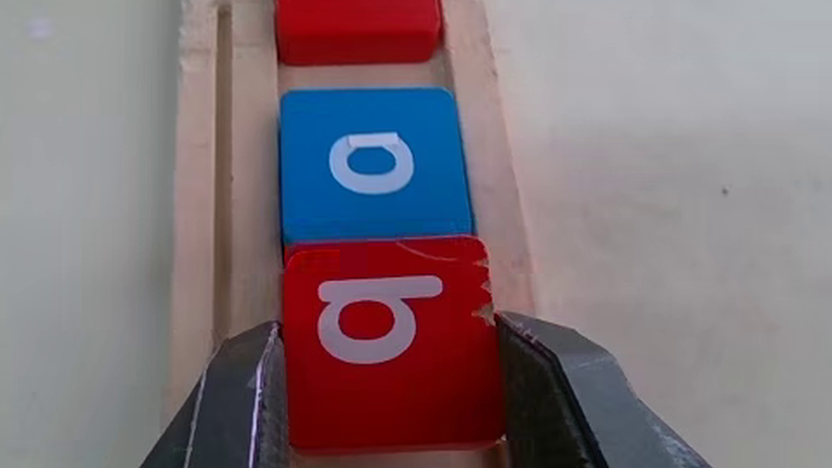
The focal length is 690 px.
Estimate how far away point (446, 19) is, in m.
0.134
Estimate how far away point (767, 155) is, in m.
0.129
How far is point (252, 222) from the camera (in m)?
0.118
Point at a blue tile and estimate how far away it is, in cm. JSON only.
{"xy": [371, 167], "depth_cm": 11.7}
